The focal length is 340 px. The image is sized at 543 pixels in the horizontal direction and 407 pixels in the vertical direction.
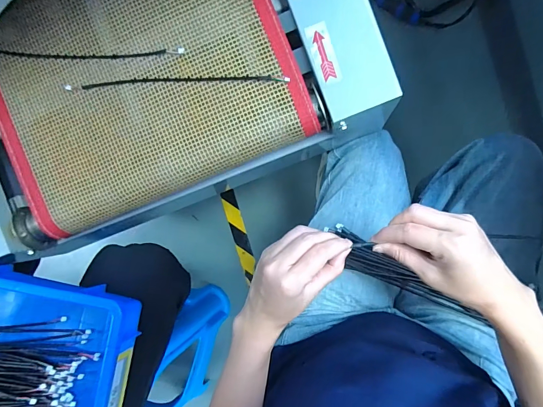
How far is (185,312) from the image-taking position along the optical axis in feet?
2.900

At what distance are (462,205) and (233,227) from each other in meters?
0.699

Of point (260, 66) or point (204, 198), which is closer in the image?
point (260, 66)

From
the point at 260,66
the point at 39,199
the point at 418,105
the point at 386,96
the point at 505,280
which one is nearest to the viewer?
the point at 505,280

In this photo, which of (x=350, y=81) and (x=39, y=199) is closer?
(x=350, y=81)

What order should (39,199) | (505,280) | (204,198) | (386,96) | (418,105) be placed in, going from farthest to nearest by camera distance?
(204,198)
(418,105)
(39,199)
(386,96)
(505,280)

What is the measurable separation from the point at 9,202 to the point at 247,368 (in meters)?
0.425

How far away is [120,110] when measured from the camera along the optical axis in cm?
46.5

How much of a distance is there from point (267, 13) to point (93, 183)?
12.17 inches

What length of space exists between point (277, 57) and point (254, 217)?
0.647m

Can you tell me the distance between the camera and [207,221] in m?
1.107

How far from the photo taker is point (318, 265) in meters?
0.283

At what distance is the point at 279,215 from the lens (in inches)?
39.80

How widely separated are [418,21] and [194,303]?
3.246 ft

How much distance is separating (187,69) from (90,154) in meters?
0.169

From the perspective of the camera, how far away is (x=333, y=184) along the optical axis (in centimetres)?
55.2

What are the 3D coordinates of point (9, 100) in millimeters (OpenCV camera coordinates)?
(-334, -131, 483)

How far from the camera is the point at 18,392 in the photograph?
520 mm

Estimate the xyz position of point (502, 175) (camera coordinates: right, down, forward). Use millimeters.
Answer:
(302, -36, 419)

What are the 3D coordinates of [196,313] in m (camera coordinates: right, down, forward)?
(-0.191, 0.294, 0.906)

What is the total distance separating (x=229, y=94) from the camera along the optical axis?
441mm

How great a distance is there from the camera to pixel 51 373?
19.56 inches

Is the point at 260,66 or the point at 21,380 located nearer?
the point at 260,66
